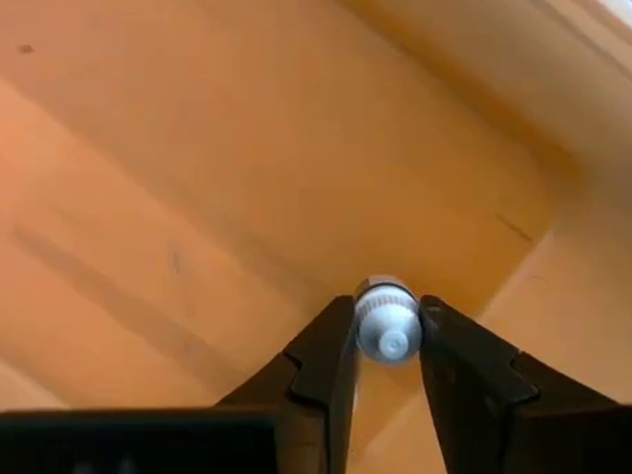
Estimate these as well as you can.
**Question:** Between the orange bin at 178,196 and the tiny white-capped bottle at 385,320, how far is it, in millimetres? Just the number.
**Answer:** 88

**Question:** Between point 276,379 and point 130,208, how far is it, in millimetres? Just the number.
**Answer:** 108

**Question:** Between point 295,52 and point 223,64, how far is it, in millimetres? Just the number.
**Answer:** 23

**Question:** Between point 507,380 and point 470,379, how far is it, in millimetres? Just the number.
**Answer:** 7

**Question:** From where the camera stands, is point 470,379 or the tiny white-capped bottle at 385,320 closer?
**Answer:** point 470,379

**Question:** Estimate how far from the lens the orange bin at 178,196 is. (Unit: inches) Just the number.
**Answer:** 5.9

